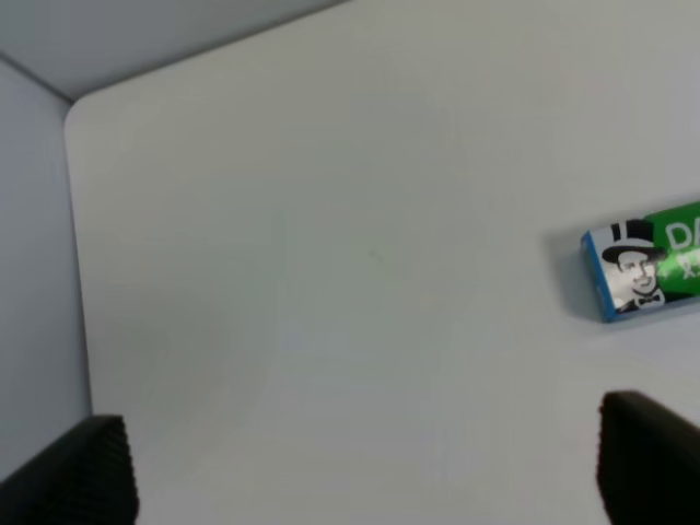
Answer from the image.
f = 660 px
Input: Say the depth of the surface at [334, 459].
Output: 46.1 centimetres
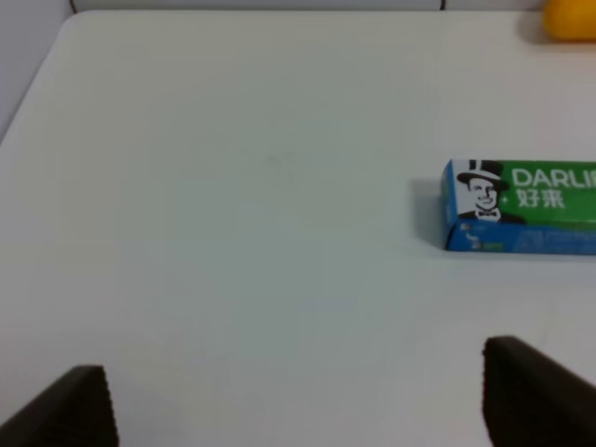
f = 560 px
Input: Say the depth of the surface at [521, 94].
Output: 55.9 centimetres
